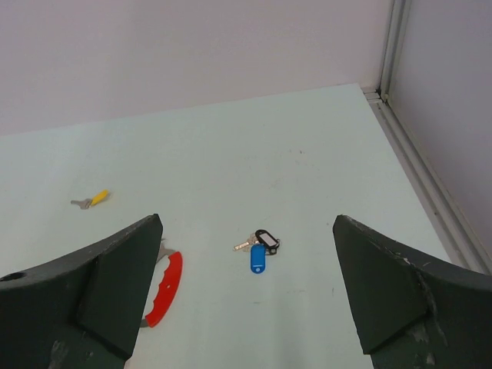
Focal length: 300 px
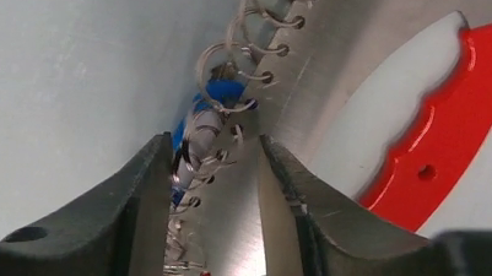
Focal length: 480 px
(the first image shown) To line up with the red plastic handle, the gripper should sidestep left.
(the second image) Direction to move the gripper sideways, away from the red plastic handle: left.
